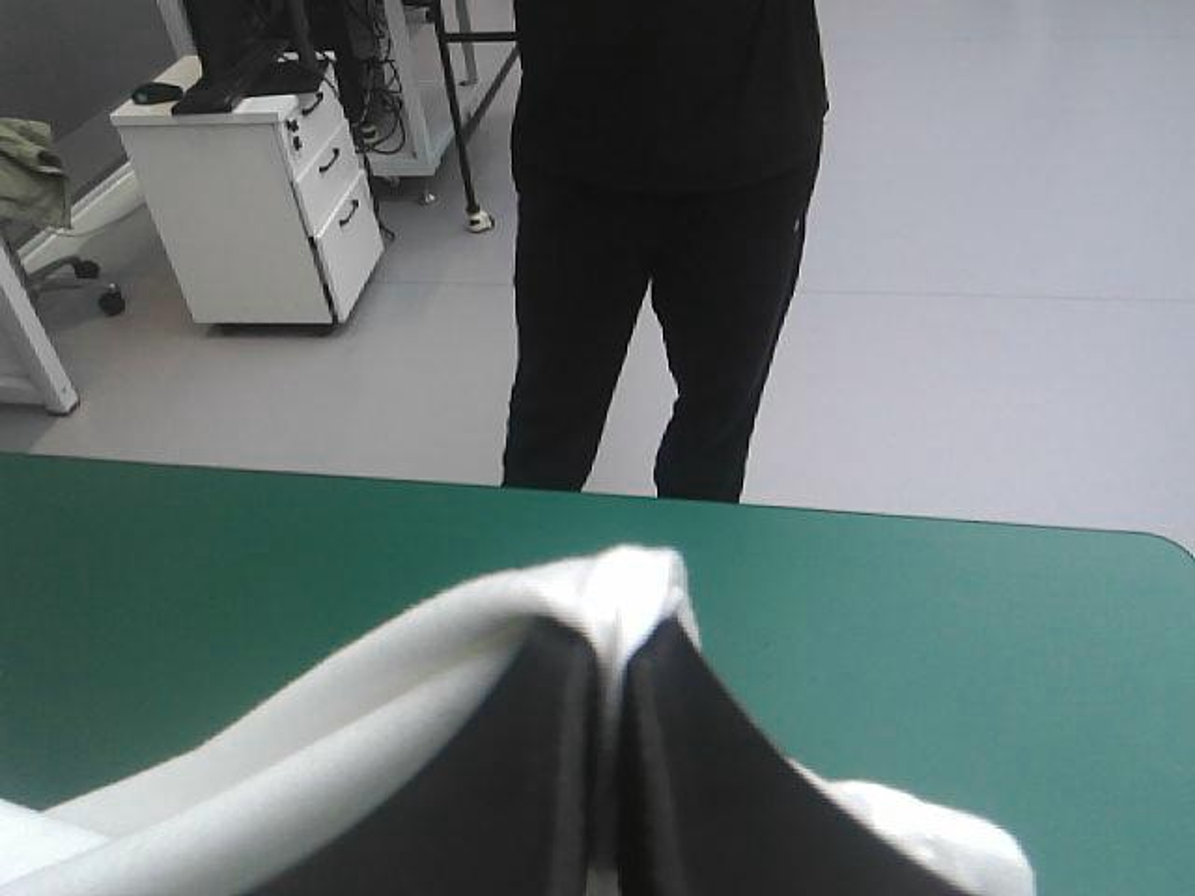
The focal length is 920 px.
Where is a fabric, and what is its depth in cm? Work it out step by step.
Location: (648, 94)
Edge pixels: (520, 96), (826, 96)
Size in pixels = 826 - 520 = 306 px
True size: about 34.8 cm
Depth = focal length * true size / size in pixels = 920 * 34.8 / 306 = 104.6 cm
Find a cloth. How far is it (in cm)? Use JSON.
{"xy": [34, 196], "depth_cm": 236.5}
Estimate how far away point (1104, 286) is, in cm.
224.6
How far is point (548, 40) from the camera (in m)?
0.983
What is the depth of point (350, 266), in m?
2.403
